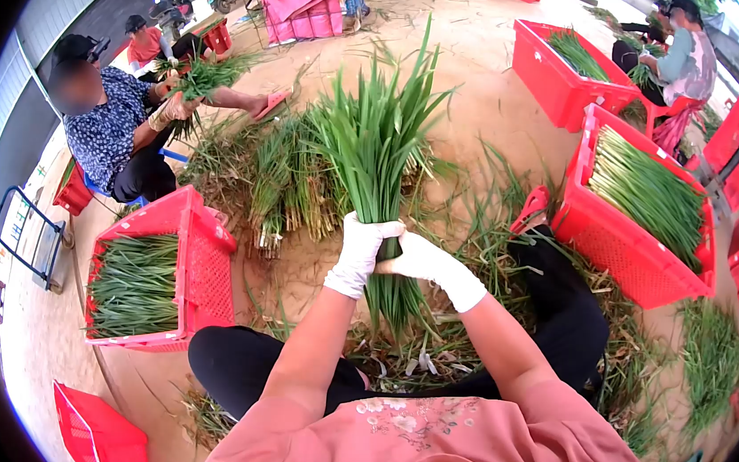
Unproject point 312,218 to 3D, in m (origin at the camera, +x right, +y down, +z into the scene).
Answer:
(-0.175, -0.038, 0.823)

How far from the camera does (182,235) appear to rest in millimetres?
575

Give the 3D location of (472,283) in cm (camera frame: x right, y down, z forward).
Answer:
(14.8, 7.8, 37.3)

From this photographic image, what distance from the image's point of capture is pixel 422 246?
417 millimetres

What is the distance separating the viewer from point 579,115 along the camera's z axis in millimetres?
815

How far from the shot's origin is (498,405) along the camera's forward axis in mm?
235

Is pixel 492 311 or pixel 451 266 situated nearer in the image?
pixel 492 311

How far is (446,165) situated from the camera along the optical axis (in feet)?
2.981

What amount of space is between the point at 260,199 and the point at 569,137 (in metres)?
1.268

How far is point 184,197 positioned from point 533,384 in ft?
2.874

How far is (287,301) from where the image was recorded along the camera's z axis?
78.0 cm

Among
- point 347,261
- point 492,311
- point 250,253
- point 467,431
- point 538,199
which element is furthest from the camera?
point 250,253

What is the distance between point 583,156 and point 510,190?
336 millimetres

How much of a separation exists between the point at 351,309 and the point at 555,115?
115.4 cm

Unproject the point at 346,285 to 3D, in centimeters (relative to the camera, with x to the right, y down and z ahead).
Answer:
(-3.3, 7.6, 37.9)

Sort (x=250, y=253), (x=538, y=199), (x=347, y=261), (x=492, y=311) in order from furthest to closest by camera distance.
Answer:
(x=250, y=253)
(x=538, y=199)
(x=347, y=261)
(x=492, y=311)

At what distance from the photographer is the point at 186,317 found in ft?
1.591

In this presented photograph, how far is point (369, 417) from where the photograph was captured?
10.07 inches

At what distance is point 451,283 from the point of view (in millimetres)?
380

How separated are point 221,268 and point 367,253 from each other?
0.625m

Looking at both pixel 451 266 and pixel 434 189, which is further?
pixel 434 189

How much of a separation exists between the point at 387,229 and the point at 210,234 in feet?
2.060

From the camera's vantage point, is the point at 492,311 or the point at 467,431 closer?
the point at 467,431
